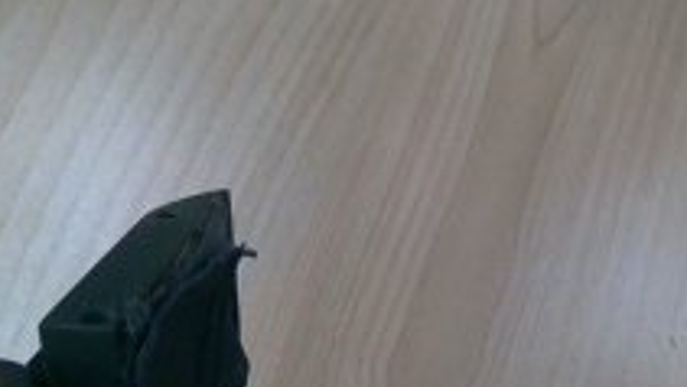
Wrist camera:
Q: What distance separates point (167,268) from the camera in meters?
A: 0.081
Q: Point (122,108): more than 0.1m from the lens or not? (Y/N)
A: Y
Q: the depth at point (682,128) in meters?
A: 0.211
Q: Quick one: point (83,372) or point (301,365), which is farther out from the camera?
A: point (301,365)
